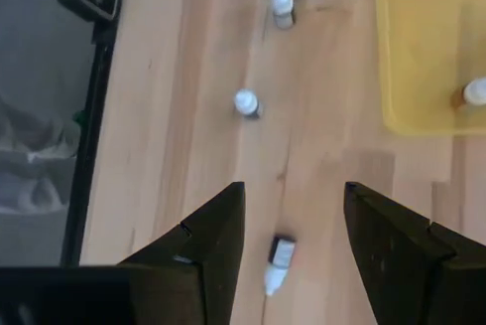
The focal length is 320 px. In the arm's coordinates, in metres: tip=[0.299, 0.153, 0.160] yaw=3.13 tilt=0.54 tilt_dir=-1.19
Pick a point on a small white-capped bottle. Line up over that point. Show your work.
Small white-capped bottle: at (277, 262)
Going straight down, the gripper lands at: (327, 194)
Offset right in the image ≈ -0.039 m
Offset up in the image ≈ -0.054 m
Image right, in the arm's axes = (cos(yaw), sin(yaw)) = (cos(3.13), sin(3.13)) = (-1.000, 0.012)
Image up, in the arm's axes = (-sin(yaw), cos(yaw)) = (-0.012, -1.000)
Move = offset right · image right + offset up · image up = -0.039 · (-1.000, 0.012) + (-0.054) · (-0.012, -1.000) = (0.040, 0.054) m
Goal = tip + move = (0.299, 0.153) + (0.040, 0.054) = (0.339, 0.207) m
Distance to move = √(0.040² + 0.054²) = 0.067 m
Lined up already (within 0.02 m)? 0.067 ≥ 0.02, so no
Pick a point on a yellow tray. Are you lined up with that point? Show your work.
Yellow tray: at (430, 67)
Going straight down, the gripper lands at: (327, 194)
Offset right in the image ≈ 0.089 m
Offset up in the image ≈ 0.105 m
Image right, in the arm's axes = (cos(yaw), sin(yaw)) = (cos(3.13), sin(3.13)) = (-1.000, 0.012)
Image up, in the arm's axes = (-sin(yaw), cos(yaw)) = (-0.012, -1.000)
Move = offset right · image right + offset up · image up = 0.089 · (-1.000, 0.012) + 0.105 · (-0.012, -1.000) = (-0.090, -0.104) m
Goal = tip + move = (0.299, 0.153) + (-0.090, -0.104) = (0.209, 0.049) m
Distance to move = √((-0.090)² + (-0.104)²) = 0.138 m
Lined up (within 0.02 m)? 0.138 ≥ 0.02, so no
